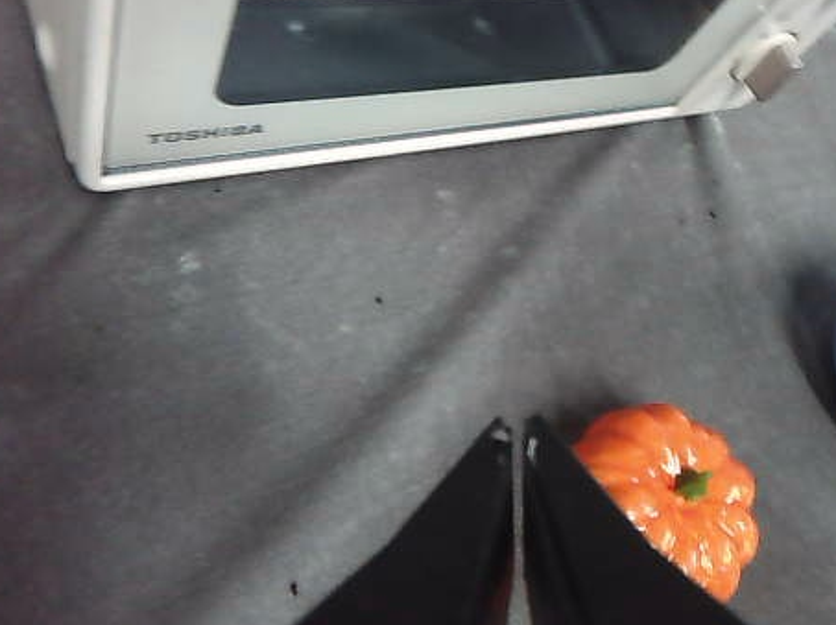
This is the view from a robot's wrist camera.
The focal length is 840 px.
Where does the pumpkin seen at <676, 496> lie vertically with respect to the gripper's line of approach, according to the wrist camera? I need it in inches.
You need 6in down.
If I'm looking through this camera, how far away is the pumpkin seen at <676, 496>? I need it in inches.
I'd say 13in.
Relative to my gripper, is the pumpkin seen at <676, 496> on the left or the right?
Right for the pumpkin seen at <676, 496>.
